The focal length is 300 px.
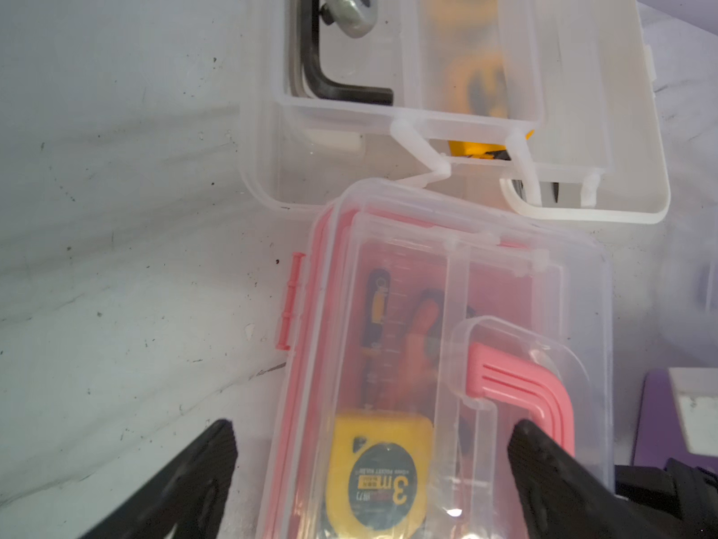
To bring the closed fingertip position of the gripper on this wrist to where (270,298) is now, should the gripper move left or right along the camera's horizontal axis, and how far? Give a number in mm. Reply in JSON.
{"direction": "left", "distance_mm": 72}

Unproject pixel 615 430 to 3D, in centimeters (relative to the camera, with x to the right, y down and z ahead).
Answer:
(24.4, 14.2, 27.0)

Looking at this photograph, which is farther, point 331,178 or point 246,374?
point 331,178

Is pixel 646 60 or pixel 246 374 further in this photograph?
pixel 646 60

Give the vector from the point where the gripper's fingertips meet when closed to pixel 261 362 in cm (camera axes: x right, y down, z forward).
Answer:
(-7.6, 1.3, 12.8)

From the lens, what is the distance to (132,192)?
22.5 centimetres

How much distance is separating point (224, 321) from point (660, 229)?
0.458m

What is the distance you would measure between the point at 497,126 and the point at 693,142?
42.9 centimetres

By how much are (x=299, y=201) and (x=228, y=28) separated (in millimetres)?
150

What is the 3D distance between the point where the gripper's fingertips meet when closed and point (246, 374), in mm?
153

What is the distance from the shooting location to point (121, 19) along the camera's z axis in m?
0.243

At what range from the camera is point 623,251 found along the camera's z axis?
0.305m

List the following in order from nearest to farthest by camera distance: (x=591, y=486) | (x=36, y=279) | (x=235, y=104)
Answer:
(x=591, y=486), (x=36, y=279), (x=235, y=104)

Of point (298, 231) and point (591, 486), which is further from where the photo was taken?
point (298, 231)

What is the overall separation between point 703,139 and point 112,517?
619mm

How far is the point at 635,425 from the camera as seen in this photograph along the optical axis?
0.274m

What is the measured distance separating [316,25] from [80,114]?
197 mm

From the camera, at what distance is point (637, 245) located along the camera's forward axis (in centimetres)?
31.1

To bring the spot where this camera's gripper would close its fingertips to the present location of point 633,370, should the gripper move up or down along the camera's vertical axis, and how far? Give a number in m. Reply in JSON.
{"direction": "down", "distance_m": 0.045}

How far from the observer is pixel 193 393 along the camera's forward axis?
0.699ft

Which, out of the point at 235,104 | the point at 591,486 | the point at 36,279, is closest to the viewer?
the point at 591,486

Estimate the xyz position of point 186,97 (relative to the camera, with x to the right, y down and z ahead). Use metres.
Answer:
(-0.133, -0.125, 0.243)

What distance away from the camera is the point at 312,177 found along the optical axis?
25.2 centimetres

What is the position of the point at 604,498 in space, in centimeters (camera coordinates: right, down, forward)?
(5.2, 4.6, 6.1)

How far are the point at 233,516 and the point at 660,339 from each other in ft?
1.376

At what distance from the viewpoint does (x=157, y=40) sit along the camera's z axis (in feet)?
0.805

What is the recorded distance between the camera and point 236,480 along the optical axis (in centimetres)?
21.0
